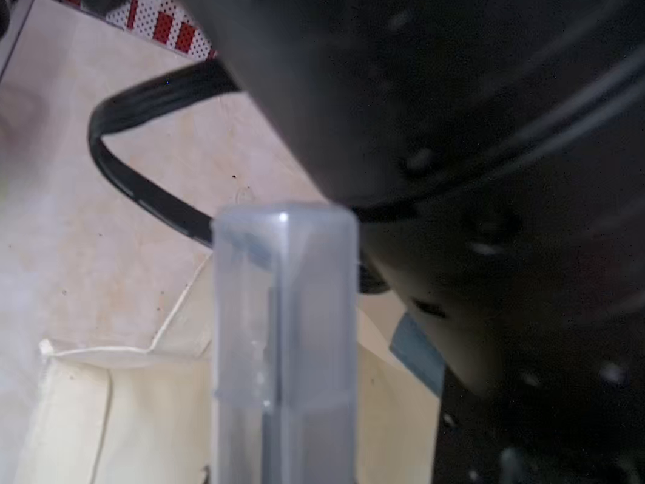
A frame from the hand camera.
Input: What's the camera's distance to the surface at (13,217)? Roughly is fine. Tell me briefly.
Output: About 32 centimetres from the camera.
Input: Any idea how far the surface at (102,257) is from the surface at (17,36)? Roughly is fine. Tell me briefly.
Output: About 26 centimetres.
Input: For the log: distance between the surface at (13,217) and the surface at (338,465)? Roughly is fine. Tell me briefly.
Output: Somewhere around 37 centimetres.
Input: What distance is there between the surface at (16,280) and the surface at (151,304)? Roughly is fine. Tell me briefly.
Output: Somewhere around 11 centimetres.
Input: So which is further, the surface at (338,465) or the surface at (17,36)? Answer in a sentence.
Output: The surface at (17,36) is further away.
